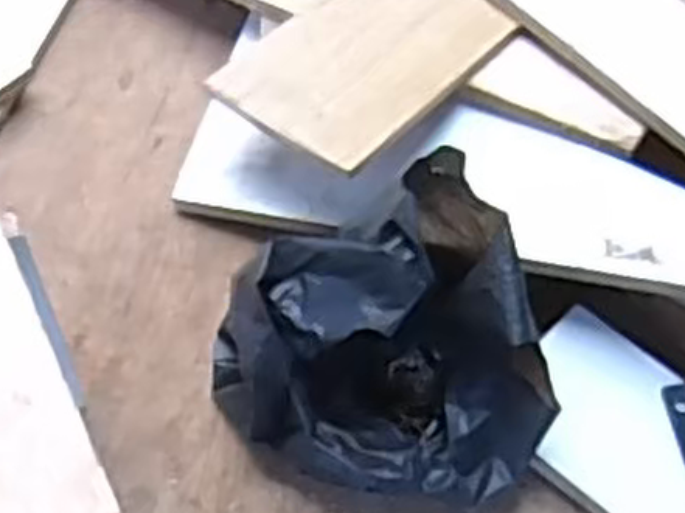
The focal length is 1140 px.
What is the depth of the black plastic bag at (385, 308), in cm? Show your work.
Endpoints: (449, 147), (449, 507)
True size ~ 21.5 cm
Size in the image = 507 - 147 = 360 px
Distance = focal length * true size / size in the image = 1140 * 21.5 / 360 = 68.1 cm
